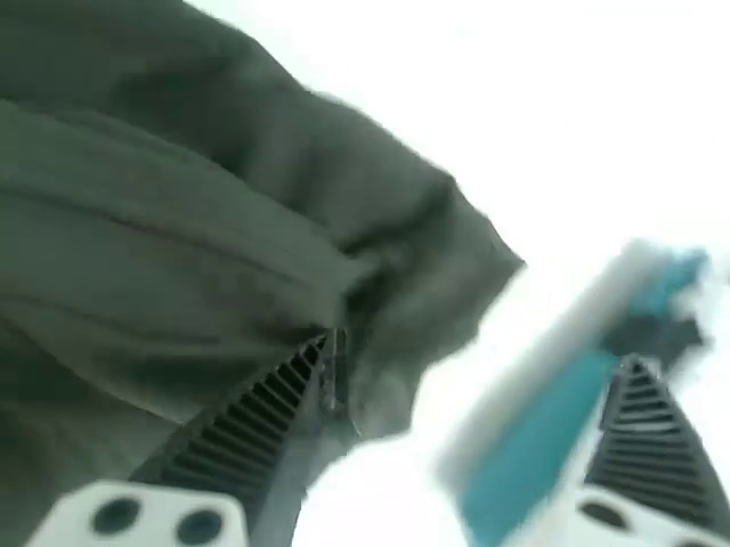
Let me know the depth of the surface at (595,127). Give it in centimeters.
18
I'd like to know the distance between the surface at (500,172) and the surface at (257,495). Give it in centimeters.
14
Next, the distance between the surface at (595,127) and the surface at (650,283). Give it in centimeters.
6
